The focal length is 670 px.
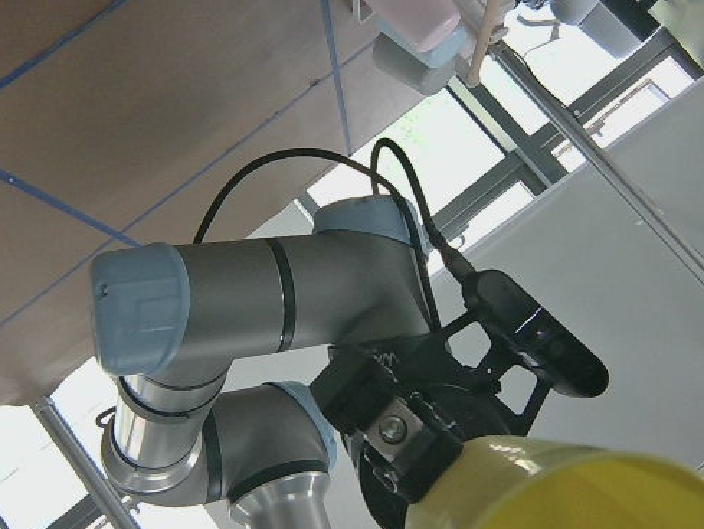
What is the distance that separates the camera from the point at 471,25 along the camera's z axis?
76.2 cm

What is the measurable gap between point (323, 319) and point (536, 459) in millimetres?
264

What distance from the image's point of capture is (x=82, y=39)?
1.933ft

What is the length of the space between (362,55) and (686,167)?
2173mm

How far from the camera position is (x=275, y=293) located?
1.418 feet

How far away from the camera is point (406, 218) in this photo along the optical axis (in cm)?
50.3

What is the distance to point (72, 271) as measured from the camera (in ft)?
3.15

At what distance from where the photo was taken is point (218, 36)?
0.72 meters

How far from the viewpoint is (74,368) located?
1316 millimetres

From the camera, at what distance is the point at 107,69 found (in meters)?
0.64

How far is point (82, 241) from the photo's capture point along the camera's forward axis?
900 mm

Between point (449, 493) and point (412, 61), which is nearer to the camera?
point (449, 493)

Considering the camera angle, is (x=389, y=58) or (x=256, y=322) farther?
(x=389, y=58)

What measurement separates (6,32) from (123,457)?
0.35 meters

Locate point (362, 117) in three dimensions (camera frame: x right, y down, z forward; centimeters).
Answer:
(1.9, -27.0, 122.8)

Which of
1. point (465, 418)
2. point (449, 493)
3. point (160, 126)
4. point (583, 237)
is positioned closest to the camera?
point (449, 493)

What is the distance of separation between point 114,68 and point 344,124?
59.7 cm

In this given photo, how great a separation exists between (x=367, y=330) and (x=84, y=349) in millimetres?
956

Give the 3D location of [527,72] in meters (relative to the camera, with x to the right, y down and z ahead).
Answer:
(0.360, -0.393, 1.357)

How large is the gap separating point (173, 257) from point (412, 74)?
473 mm

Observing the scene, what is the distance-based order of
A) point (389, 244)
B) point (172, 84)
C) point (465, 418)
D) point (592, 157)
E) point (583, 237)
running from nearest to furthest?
point (465, 418)
point (389, 244)
point (172, 84)
point (592, 157)
point (583, 237)

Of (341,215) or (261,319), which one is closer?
(261,319)

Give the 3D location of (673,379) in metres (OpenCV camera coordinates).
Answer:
(1.212, 0.435, 2.496)
